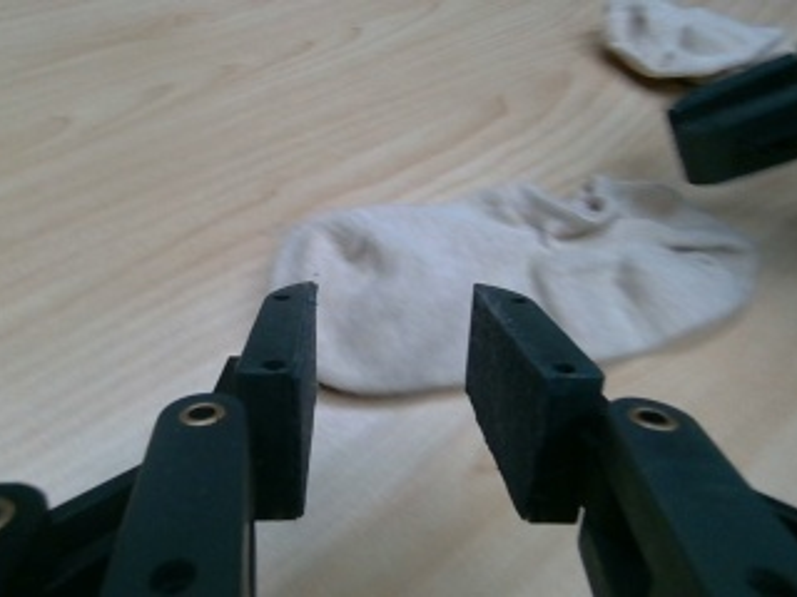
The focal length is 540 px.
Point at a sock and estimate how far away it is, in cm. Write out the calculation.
Location: (676, 43)
Edge pixels: (606, 38), (780, 38)
Apparent size = 780 − 606 = 174 px
Physical size ≈ 10.1 cm
Distance = focal length × physical size ÷ apparent size = 540 × 10.1 ÷ 174 = 31.3 cm
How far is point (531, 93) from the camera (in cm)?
27.7
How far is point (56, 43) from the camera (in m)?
0.281
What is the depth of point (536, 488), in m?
0.077
